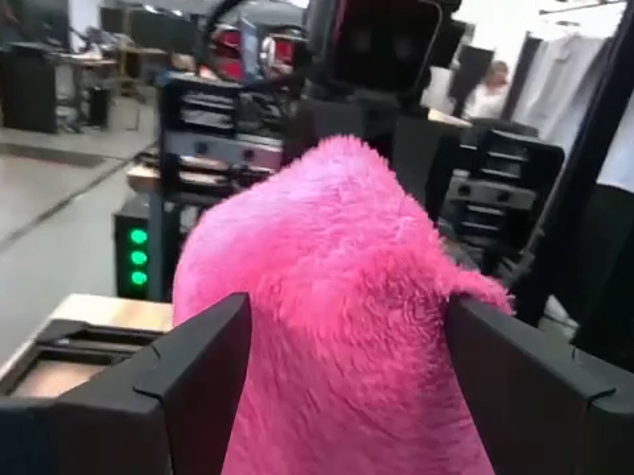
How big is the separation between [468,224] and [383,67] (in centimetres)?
8.7

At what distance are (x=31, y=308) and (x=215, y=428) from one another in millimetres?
2566

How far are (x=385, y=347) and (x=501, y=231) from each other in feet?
0.462

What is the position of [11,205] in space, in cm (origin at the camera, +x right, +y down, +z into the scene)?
(-237.2, -25.0, 327.2)

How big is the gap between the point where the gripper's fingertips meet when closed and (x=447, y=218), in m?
0.123

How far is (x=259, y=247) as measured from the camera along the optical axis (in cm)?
11.5

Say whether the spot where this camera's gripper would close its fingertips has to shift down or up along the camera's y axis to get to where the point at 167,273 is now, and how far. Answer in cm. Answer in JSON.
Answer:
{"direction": "down", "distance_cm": 15.8}

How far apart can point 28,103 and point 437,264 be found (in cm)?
598.2

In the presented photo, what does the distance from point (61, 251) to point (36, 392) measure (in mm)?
2520

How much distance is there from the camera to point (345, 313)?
104mm

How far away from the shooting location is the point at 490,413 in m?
0.085

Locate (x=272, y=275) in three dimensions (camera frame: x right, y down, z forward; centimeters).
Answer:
(-1.2, 1.0, 11.2)

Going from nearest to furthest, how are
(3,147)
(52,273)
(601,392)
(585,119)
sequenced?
(601,392) < (585,119) < (52,273) < (3,147)

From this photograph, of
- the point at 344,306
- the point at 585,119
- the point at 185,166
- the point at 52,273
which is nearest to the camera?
the point at 344,306

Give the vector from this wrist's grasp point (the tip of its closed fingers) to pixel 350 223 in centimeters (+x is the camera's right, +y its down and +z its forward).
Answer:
(-0.1, -2.4, 0.4)

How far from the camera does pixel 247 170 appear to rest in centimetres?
20.3

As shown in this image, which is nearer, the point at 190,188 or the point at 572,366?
the point at 572,366

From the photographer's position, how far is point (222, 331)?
0.267 ft

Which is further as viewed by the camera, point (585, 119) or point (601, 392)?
point (585, 119)

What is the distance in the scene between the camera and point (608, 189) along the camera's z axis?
8.255 feet

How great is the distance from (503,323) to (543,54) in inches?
154.57

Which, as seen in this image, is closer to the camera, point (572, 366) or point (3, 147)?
point (572, 366)

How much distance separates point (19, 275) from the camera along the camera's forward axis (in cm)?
243.0

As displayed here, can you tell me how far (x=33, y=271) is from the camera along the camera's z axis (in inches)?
98.32

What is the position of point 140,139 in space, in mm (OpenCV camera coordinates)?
(-2273, -1266, 5485)

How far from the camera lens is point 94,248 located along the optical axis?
2.864 metres

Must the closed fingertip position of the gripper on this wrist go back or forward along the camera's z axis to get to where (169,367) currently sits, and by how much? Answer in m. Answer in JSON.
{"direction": "back", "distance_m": 0.043}
